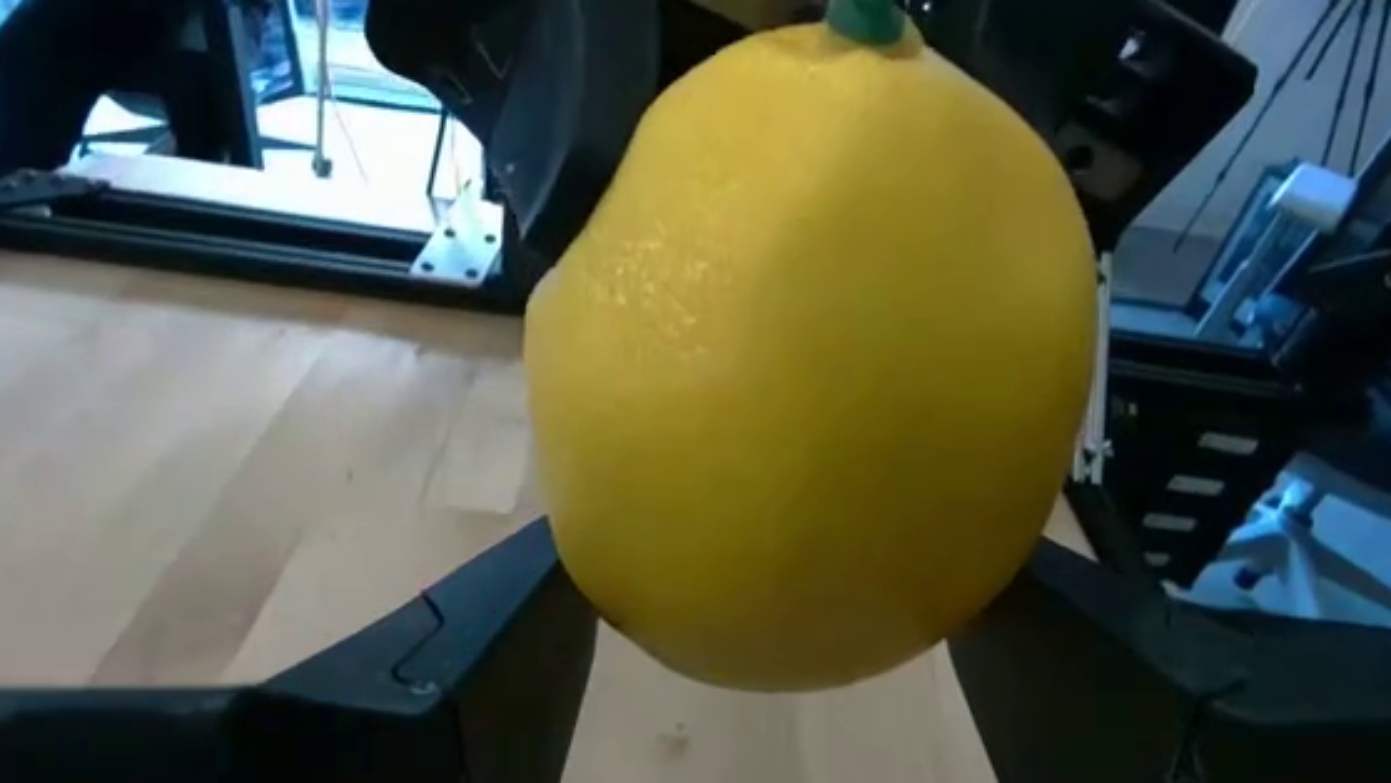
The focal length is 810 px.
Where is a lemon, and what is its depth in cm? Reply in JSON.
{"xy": [808, 330], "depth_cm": 6.3}
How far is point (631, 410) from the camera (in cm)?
6.8
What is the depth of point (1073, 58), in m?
0.126
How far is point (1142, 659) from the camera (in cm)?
6.5
